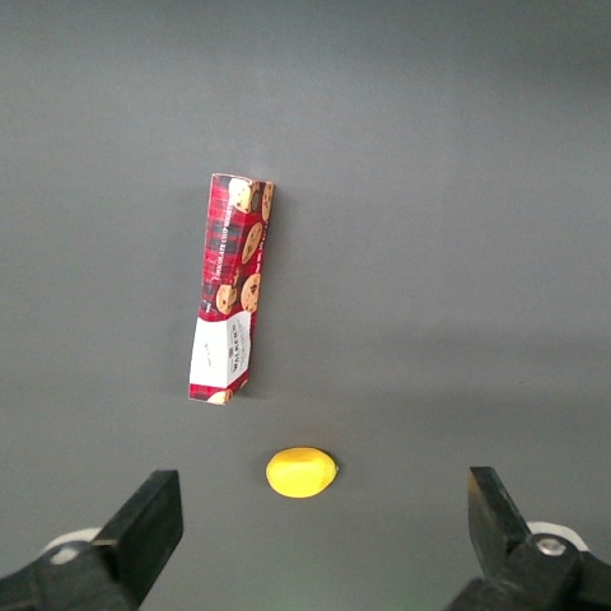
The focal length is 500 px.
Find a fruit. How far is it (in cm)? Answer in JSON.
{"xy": [301, 474], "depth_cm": 56.2}
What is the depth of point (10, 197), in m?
0.53
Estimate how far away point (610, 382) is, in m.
0.59
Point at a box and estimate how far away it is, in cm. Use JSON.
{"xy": [233, 289], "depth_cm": 49.2}
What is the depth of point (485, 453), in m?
0.62
